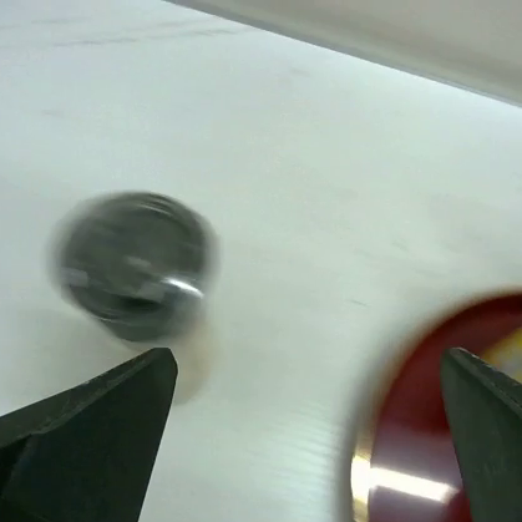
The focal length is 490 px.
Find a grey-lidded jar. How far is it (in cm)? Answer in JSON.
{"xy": [135, 252], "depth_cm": 19.7}
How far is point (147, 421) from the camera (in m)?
0.127
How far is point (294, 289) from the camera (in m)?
0.355
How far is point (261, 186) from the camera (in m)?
0.391
